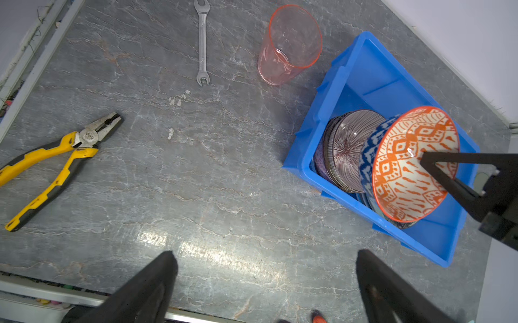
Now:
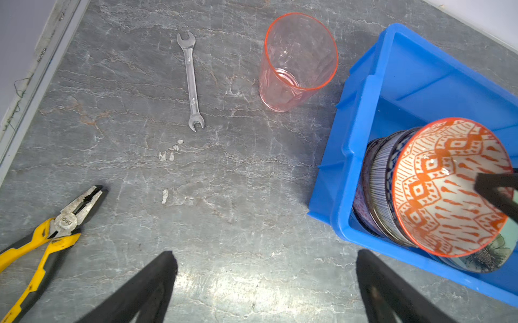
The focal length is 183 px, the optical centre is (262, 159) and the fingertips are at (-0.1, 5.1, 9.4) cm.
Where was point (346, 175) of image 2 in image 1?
[312, 136]
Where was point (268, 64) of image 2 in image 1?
[269, 42]
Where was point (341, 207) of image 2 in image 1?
[305, 154]
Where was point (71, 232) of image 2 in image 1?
[92, 146]
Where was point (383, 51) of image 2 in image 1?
[354, 50]
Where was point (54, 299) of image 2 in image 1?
[72, 198]
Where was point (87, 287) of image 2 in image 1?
[100, 193]
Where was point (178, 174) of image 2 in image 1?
[183, 118]
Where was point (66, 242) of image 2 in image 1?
[88, 152]
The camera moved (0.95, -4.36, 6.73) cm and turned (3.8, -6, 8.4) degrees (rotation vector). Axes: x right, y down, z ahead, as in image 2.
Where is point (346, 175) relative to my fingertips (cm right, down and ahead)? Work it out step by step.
Match in image 1: (312, 136)
Lens distortion: small
With the camera's turn undone = (312, 136) rotated by (-3.8, 6, -8.4) degrees = (330, 139)
Disparity in y = 139 - 175 = -36 px
Pixels from centre = 139 - 159 = -20 px
Depth = (focal length * move down - pixels from centre * move ahead) / disparity = (183 * (-4.36) - (-20) * 6.73) / (-36) = (-797.88 - (-134.6)) / (-36) = -663.28 / (-36) = 18.4 cm
Right of the camera = (x - centre x) * depth / focal length = (346 - 262) * 18.4 / 183 = 8.4 cm
Down from the camera = (y - centre y) * depth / focal length = (175 - 159) * 18.4 / 183 = 1.6 cm
Offset = (right, down, depth) - fingertips = (8.4, 1.6, 18.4) - (-0.1, 5.1, 9.4) = (8.5, -3.5, 9.0) cm
Would the fingertips close on that exact spot? no
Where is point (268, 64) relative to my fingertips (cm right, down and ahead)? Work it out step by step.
Match in image 1: (269, 42)
Lens distortion: small
With the camera's turn undone = (269, 42) rotated by (-3.8, 6, -8.4) degrees = (272, 57)
Disparity in y = 57 - 64 = -7 px, too small to triangulate
Depth by eye ≈ 18.7 cm
Right of the camera ≈ 0.7 cm
Down from the camera ≈ -9.1 cm
Offset = (right, down, depth) - fingertips = (0.7, -9.1, 18.7) - (-0.1, 5.1, 9.4) = (0.8, -14.2, 9.3) cm
Would the fingertips close on that exact spot? no
